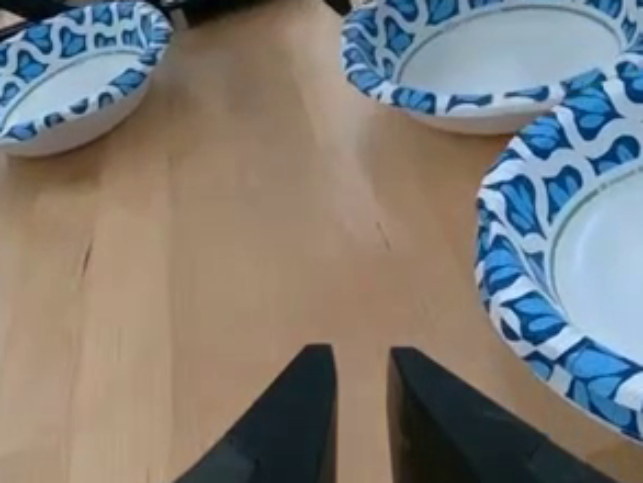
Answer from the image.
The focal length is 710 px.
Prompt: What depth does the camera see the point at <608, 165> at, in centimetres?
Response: I'd say 29.6 cm.

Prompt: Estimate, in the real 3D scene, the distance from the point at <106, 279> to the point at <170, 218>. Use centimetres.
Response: 5.2 cm

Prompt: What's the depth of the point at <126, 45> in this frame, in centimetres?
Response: Somewhere near 55.9 cm.

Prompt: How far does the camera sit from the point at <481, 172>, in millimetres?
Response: Somewhere near 370 mm.

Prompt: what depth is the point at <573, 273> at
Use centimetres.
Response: About 27.3 cm.

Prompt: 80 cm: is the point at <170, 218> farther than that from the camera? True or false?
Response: false

